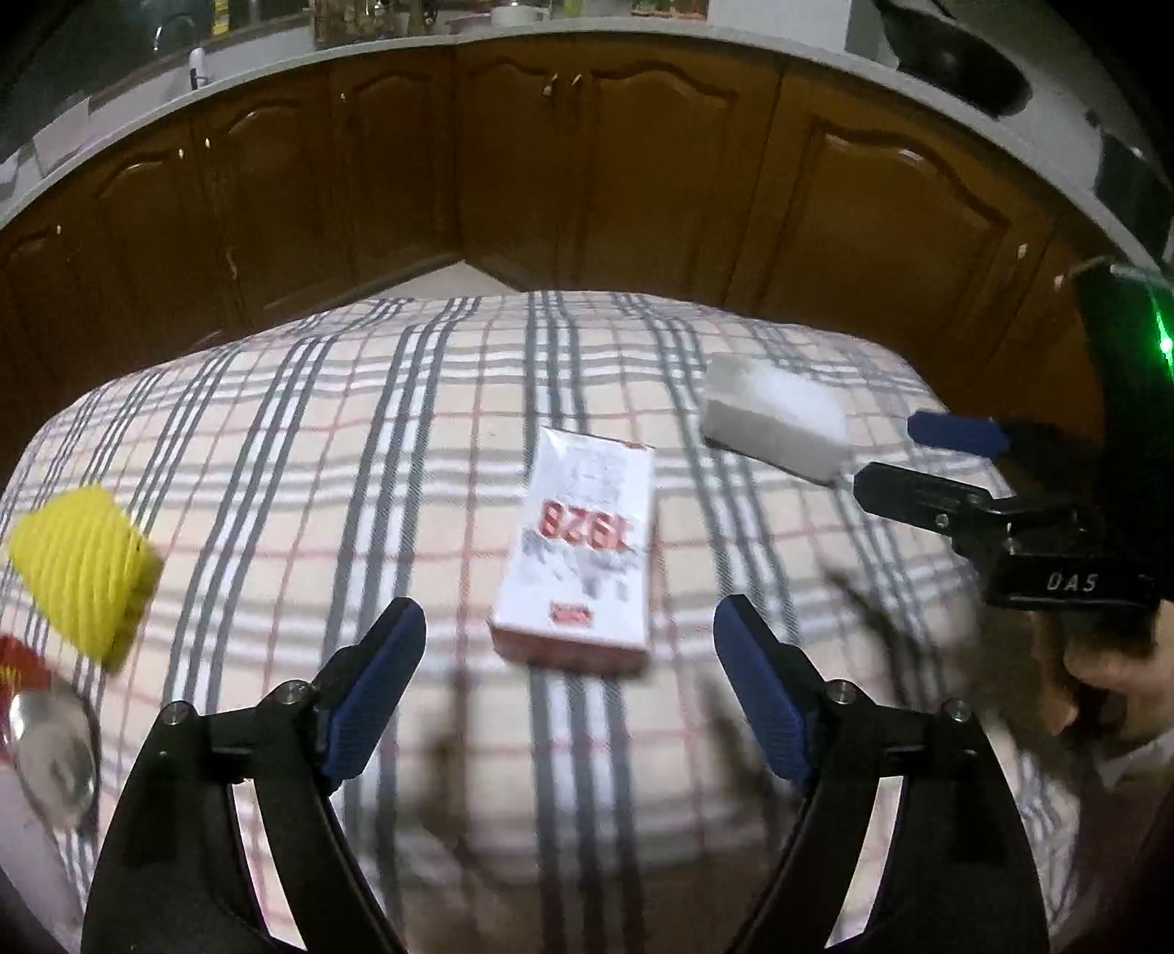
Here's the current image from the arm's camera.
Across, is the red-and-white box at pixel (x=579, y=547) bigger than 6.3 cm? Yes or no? no
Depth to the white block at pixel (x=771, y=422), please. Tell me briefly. The depth is 19.9 cm.
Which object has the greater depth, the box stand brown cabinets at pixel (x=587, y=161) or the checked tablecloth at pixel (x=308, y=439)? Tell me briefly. The box stand brown cabinets is farther.
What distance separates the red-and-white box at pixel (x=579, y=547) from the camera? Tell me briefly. 15.2 cm or so.
